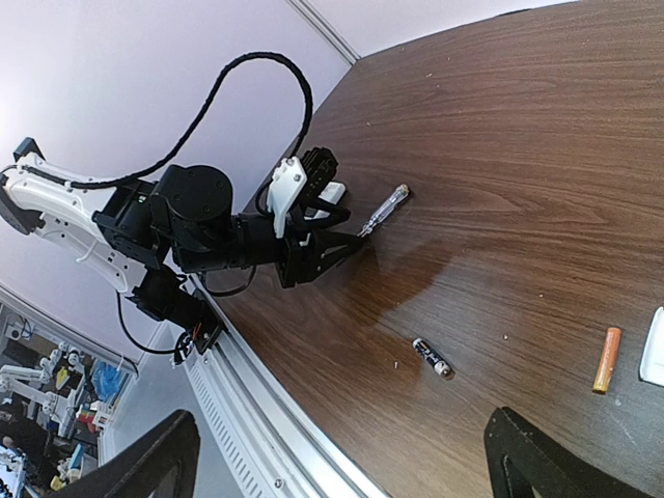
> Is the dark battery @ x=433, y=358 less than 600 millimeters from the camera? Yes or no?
Yes.
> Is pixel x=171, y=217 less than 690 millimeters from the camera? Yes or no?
Yes.
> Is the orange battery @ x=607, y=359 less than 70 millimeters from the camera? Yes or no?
No.
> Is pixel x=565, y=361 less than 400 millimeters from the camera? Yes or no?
Yes.
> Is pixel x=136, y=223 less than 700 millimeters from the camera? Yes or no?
Yes.
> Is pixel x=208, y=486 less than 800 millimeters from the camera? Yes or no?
Yes.
